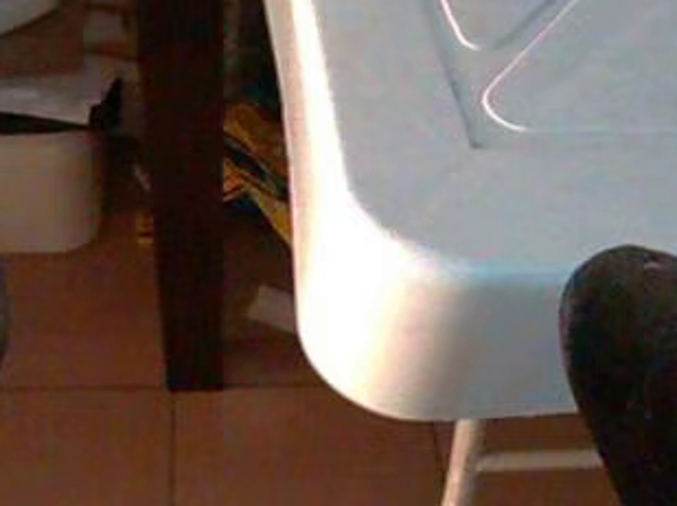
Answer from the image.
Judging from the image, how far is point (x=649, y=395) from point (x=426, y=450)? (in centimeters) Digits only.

83.5

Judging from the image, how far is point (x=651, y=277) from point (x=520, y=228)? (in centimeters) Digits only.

7.9

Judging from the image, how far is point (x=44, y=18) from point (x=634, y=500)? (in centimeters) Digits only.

90.4

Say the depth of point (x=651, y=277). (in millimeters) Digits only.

93

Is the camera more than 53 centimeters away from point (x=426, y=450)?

yep

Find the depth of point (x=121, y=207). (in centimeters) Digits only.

104.5

